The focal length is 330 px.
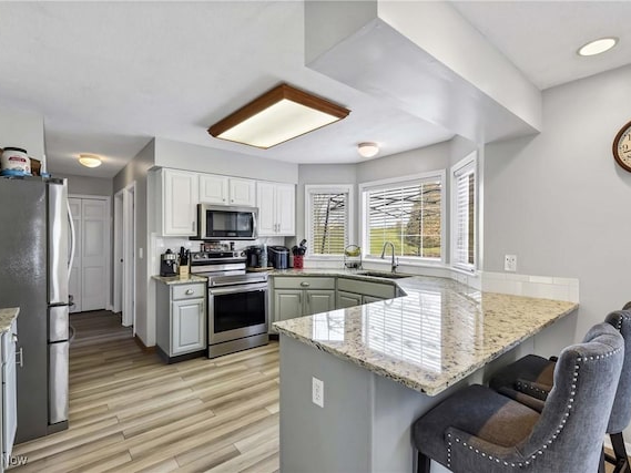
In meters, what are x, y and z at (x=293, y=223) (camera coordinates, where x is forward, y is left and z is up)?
(4.72, 0.32, 0.19)

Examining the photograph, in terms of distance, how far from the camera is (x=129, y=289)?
4904 mm

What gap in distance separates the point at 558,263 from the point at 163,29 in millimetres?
2781

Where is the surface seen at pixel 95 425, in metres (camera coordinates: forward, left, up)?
(2.35, 1.55, -1.34)

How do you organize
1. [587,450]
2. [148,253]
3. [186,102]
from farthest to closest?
1. [148,253]
2. [186,102]
3. [587,450]

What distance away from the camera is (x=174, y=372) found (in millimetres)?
3261

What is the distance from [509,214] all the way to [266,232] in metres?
2.93

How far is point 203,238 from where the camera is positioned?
380 centimetres

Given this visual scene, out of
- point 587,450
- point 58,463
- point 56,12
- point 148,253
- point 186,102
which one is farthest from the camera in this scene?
point 148,253

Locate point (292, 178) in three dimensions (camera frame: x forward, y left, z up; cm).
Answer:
(467, 33, 82)

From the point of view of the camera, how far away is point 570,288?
2.16 meters

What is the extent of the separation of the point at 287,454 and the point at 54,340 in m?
1.82

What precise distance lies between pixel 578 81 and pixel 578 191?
71 cm

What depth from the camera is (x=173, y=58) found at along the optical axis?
77.0 inches

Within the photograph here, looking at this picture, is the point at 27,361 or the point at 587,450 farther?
the point at 27,361

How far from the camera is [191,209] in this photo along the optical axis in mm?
3763

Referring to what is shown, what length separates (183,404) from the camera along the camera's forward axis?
2.63 m

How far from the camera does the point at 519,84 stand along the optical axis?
79.6 inches

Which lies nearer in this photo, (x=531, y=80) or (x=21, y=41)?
(x=21, y=41)

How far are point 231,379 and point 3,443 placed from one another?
162 cm

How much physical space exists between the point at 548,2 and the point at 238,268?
147 inches

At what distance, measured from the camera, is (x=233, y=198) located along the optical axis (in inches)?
161

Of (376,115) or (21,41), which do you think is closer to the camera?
(21,41)
